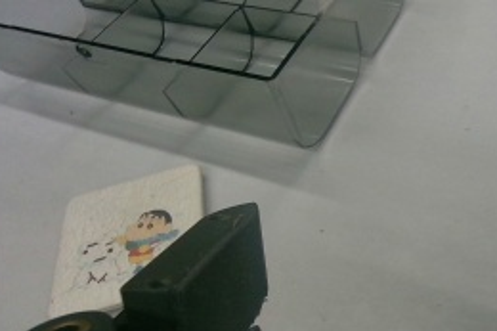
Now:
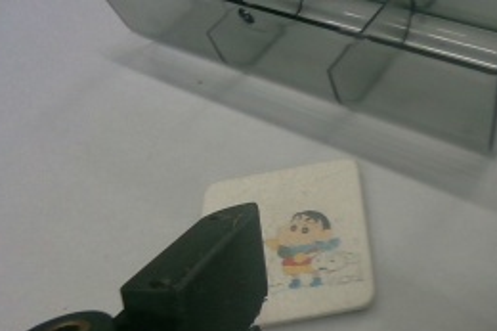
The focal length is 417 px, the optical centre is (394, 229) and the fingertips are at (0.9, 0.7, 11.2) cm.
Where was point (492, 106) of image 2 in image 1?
[277, 106]
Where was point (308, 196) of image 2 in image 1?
[155, 198]
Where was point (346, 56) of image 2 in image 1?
[178, 77]
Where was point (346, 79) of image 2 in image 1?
[185, 97]
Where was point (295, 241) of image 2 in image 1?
[141, 235]
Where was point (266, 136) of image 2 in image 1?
[128, 153]
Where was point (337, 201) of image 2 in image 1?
[179, 200]
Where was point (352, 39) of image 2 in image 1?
[166, 62]
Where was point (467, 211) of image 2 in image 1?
[291, 196]
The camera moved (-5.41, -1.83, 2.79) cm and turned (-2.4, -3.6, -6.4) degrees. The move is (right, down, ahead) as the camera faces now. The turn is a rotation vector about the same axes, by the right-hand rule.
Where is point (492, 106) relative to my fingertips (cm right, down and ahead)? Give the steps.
In image 1: (277, 106)
Lens distortion: small
Without the rotation = (277, 106) rotated by (2.4, 3.6, 6.4) degrees = (319, 78)
Disparity in x = 319 − 492 = -173 px
Pixels from centre = 319 − 394 = -75 px
Depth = (focal length × move right − pixels from centre × move ahead) ÷ disparity = (417 × (-5.41) − (-75) × 2.79) ÷ (-173) = (-2255.97 − (-209.25)) ÷ (-173) = -2046.72 ÷ (-173) = 11.8 cm
Right of the camera = (x − centre x) × depth ÷ focal length = (492 − 394) × 11.8 ÷ 417 = 2.8 cm
Down from the camera = (y − centre y) × depth ÷ focal length = (106 − 229) × 11.8 ÷ 417 = -3.5 cm
From the fingertips = (right, down, depth) − fingertips = (2.8, -3.5, 11.8) − (0.9, 0.7, 11.2) = (1.9, -4.2, 0.6) cm
Between the fingers? no
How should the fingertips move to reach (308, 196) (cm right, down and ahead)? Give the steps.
In image 1: (155, 198)
Lens distortion: small
Without the rotation = (155, 198) rotated by (2.4, 3.6, 6.4) degrees = (193, 157)
Disparity in x = 193 − 308 = -115 px
Pixels from centre = 193 − 394 = -201 px
Depth = (focal length × move right − pixels from centre × move ahead) ÷ disparity = (417 × (-5.41) − (-201) × 2.79) ÷ (-115) = (-2255.97 − (-560.79)) ÷ (-115) = -1695.18 ÷ (-115) = 14.7 cm
Right of the camera = (x − centre x) × depth ÷ focal length = (308 − 394) × 14.7 ÷ 417 = -3.0 cm
Down from the camera = (y − centre y) × depth ÷ focal length = (196 − 229) × 14.7 ÷ 417 = -1.2 cm
From the fingertips = (right, down, depth) − fingertips = (-3.0, -1.2, 14.7) − (0.9, 0.7, 11.2) = (-3.9, -1.9, 3.5) cm
Between the fingers? no
